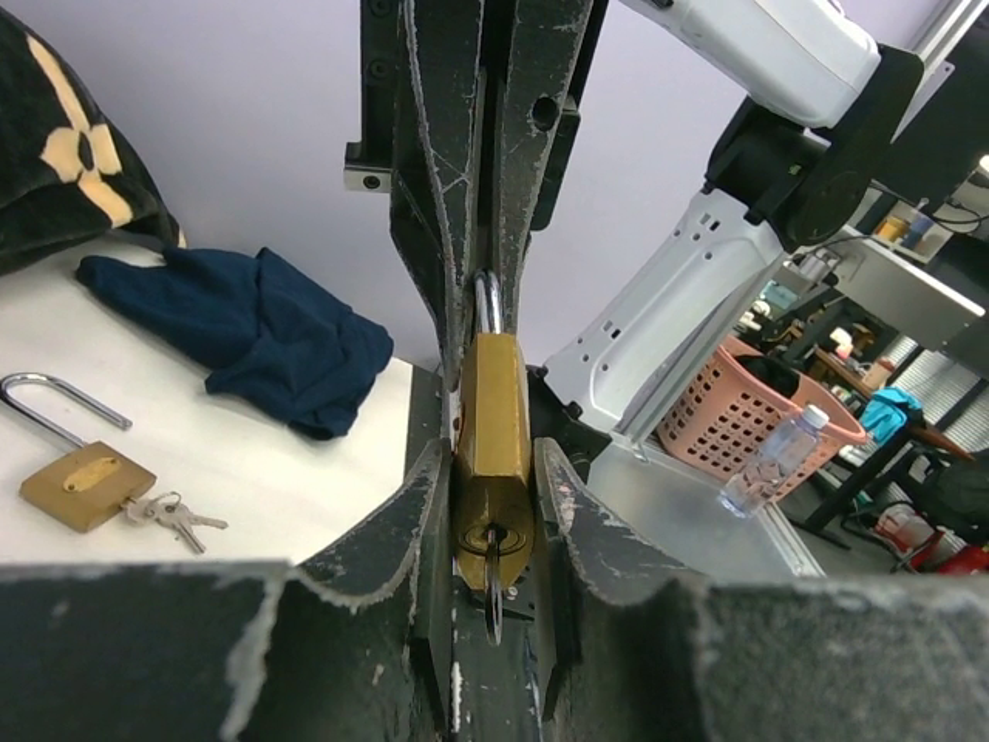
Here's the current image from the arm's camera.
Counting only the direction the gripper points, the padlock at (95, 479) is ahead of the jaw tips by 10.3 centimetres.
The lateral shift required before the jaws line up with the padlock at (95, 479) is 24.7 centimetres left.
